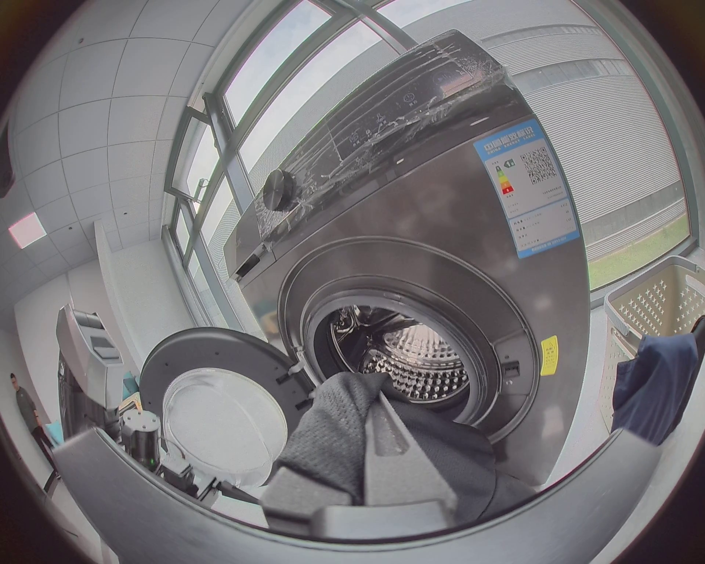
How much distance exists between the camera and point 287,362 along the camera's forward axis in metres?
0.379

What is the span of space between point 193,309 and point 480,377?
12.620ft

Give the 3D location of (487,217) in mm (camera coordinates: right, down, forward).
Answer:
(119, -57, 142)

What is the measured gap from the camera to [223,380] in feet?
1.054

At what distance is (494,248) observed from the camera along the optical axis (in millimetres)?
148

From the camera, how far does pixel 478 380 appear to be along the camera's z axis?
0.657 ft

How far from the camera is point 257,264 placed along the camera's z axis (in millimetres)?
341

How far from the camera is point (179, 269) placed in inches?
102.48

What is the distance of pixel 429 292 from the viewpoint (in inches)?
8.10

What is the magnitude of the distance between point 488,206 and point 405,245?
0.088 meters

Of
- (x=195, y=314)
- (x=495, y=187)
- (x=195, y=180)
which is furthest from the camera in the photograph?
(x=195, y=314)

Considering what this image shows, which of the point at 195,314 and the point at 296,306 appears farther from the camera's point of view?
the point at 195,314

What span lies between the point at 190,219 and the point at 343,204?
10.098 ft

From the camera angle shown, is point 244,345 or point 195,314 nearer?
point 244,345

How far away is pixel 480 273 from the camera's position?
0.163 m

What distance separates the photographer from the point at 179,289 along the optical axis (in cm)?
257.3

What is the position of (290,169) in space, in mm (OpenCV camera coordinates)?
(-84, -153, 230)

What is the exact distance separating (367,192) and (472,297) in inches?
6.10

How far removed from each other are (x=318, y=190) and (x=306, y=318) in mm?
221

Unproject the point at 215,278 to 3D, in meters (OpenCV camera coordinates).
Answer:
(-1.818, -0.046, 2.190)

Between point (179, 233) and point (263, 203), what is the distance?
369.9 centimetres

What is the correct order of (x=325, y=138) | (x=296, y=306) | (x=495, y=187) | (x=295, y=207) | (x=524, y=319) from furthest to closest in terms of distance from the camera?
(x=296, y=306)
(x=295, y=207)
(x=325, y=138)
(x=524, y=319)
(x=495, y=187)

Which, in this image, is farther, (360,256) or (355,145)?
(360,256)
